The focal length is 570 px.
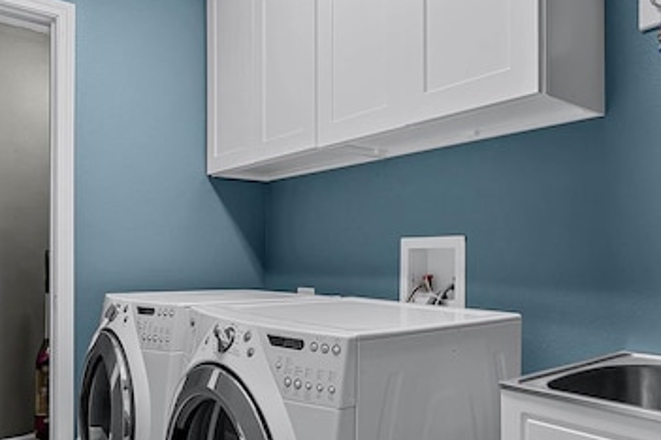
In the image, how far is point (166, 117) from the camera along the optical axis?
2704 millimetres

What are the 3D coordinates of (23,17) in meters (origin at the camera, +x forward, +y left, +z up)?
(2.42, 1.24, 0.81)

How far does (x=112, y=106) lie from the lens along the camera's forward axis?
8.39ft

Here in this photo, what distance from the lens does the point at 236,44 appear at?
102 inches

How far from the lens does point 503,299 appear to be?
181 centimetres

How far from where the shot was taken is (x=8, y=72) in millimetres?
3435

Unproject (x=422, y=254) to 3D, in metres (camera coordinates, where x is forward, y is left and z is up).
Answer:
(2.10, -0.34, -0.13)

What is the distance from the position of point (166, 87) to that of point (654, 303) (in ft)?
7.18

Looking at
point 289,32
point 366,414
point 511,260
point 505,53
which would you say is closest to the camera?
point 366,414

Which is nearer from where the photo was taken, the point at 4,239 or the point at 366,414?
the point at 366,414

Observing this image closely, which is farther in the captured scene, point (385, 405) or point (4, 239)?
point (4, 239)

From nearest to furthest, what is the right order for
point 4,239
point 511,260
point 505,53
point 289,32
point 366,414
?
point 366,414 < point 505,53 < point 511,260 < point 289,32 < point 4,239

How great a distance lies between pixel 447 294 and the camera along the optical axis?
1984 millimetres

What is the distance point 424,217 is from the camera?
82.3 inches

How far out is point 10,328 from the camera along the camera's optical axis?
11.0 ft

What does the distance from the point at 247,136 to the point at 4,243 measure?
1834mm

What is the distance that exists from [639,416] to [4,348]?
3402 mm

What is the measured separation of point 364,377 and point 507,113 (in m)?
0.86

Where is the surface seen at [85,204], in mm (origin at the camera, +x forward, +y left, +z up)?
(2462, 1032, 62)

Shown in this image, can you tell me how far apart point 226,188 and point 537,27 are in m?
1.83

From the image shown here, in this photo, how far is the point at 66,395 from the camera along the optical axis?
235 cm

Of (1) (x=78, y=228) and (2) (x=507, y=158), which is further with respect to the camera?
(1) (x=78, y=228)

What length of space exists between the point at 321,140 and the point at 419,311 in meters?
0.73
